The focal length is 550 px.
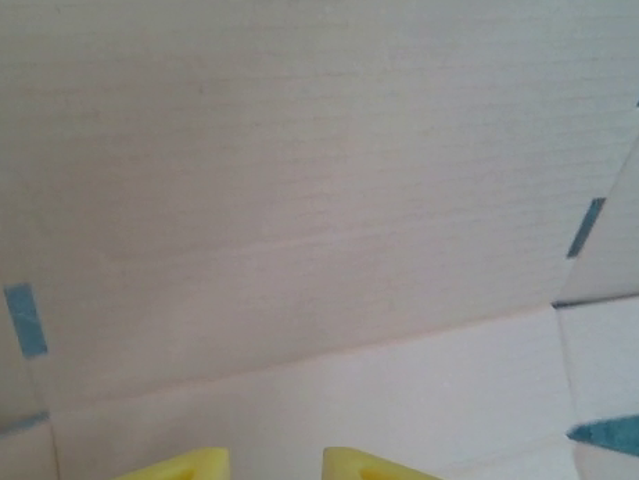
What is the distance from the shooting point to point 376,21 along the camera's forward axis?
10.3 cm

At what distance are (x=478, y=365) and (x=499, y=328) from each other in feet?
0.04

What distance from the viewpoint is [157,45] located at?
3.56 inches

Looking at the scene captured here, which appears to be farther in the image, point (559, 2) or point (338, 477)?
point (559, 2)

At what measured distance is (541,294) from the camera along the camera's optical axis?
0.17 m

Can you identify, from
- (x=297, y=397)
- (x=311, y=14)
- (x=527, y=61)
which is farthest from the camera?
(x=297, y=397)

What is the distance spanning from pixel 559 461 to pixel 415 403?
0.05 meters

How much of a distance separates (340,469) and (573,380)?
12.4 cm

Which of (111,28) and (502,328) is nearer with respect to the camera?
(111,28)

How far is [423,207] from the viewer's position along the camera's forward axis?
141mm

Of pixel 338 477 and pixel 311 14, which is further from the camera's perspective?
pixel 311 14

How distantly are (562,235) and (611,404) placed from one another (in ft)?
0.21

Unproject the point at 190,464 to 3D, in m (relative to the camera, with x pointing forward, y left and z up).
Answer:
(0.079, 0.019, -0.034)

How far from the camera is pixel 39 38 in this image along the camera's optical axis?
83 mm

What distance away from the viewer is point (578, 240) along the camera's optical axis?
160 millimetres

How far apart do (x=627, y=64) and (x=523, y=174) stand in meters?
0.03

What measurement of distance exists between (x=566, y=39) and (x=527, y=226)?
5.0 centimetres

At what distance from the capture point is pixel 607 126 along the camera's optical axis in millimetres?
138

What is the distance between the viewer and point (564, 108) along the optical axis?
0.427ft

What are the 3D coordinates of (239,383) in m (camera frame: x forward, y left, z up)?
(0.151, 0.023, -0.041)

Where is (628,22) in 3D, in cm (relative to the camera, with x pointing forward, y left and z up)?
(12.3, -6.4, 4.5)

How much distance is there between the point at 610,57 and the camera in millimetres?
126

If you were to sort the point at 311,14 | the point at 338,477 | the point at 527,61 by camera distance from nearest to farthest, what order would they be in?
the point at 338,477 → the point at 311,14 → the point at 527,61
